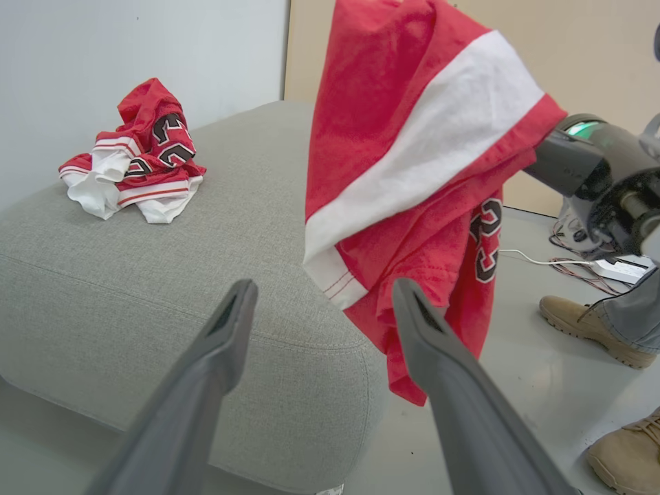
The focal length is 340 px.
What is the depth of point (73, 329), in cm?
35.5
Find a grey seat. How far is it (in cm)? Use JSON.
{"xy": [93, 291], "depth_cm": 35.1}
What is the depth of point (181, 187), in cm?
43.3
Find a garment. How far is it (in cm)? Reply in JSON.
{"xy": [436, 115], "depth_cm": 14.5}
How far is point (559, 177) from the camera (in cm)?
16.7
